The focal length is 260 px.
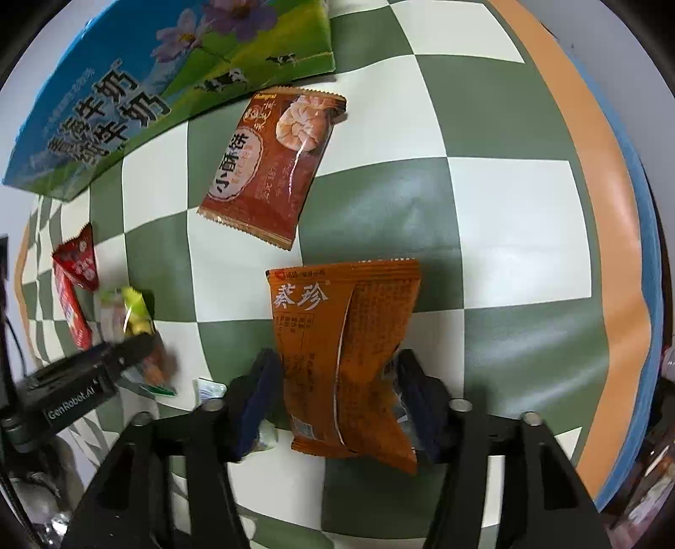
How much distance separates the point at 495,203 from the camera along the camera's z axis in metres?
0.101

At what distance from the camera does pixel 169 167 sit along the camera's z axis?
0.447 feet

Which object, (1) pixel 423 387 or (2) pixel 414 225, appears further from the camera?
(2) pixel 414 225

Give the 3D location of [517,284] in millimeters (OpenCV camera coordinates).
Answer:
(85, -1, 101)

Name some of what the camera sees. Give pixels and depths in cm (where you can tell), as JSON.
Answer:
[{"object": "counter", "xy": [506, 220], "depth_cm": 10.0}, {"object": "orange packet", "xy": [350, 359]}, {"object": "brown shrimp-cracker packet", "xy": [274, 165], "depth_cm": 12.1}]

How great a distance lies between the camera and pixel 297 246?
12.6 centimetres

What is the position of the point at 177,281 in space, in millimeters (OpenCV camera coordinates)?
(-100, -3, 144)

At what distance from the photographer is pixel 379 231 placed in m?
0.117

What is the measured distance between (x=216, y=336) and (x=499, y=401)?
0.163 m

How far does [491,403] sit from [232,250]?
161 mm

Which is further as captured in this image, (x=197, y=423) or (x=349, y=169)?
(x=349, y=169)

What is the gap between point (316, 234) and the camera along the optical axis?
0.124 meters

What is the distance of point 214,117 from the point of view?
0.129 meters

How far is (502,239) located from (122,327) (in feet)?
0.702

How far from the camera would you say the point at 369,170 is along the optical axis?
0.378 feet

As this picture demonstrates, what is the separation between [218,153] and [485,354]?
181 mm

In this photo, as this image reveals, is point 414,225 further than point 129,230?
No

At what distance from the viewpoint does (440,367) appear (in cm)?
11.4
